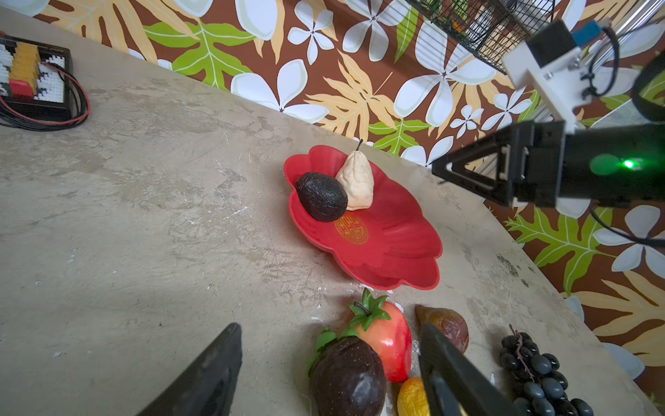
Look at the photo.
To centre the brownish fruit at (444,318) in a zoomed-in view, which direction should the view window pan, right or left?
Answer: Right
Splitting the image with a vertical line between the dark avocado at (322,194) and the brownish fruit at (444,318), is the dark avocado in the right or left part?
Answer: Left
